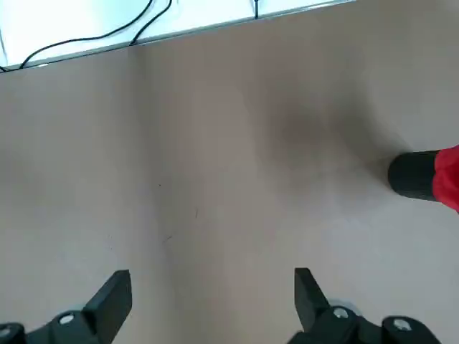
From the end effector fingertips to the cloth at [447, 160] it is 0.285 meters.
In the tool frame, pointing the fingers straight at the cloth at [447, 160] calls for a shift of 0.239 meters to the right and 0.051 meters up.
